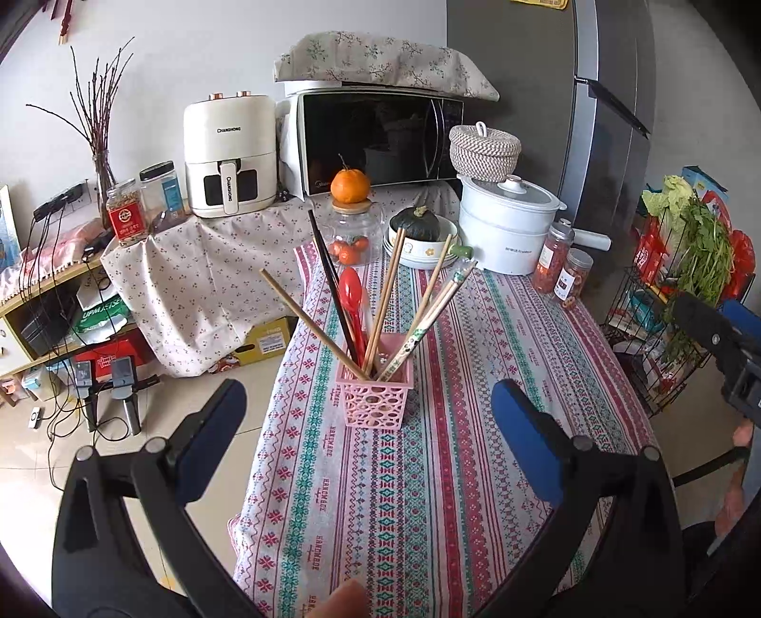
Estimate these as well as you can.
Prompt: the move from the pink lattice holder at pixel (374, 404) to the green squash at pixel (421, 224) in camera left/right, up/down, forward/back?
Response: right by 10.2 cm, up by 26.6 cm, forward by 27.1 cm

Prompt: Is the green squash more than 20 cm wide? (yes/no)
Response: no

